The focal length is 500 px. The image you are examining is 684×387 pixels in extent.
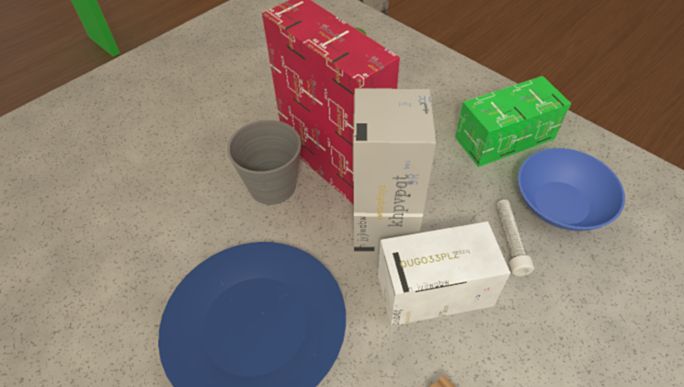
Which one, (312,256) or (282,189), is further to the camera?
(282,189)

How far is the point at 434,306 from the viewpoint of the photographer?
52.6cm

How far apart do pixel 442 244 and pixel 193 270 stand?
0.283 m

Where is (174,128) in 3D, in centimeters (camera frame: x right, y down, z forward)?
(-24.4, -9.5, 74.2)

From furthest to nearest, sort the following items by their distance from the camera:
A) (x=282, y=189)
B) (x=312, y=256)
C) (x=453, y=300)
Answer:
1. (x=282, y=189)
2. (x=312, y=256)
3. (x=453, y=300)

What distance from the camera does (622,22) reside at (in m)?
2.116

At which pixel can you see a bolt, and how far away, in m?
(514, 241), 0.589 m

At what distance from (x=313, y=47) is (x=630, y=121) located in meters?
1.626

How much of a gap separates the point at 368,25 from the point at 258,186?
0.429 m

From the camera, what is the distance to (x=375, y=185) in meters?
0.482

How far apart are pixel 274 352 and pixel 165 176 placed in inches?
11.68

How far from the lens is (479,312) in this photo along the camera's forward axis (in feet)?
1.817

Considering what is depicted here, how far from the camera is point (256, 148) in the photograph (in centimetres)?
65.6

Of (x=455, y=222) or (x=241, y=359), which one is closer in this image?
(x=241, y=359)

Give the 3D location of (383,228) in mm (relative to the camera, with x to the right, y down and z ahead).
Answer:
(45, 38, 540)

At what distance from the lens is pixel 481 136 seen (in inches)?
25.55

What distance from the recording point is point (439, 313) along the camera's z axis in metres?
0.545

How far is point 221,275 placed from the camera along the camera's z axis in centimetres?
57.9

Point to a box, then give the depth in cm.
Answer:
[440, 272], 49.8 cm
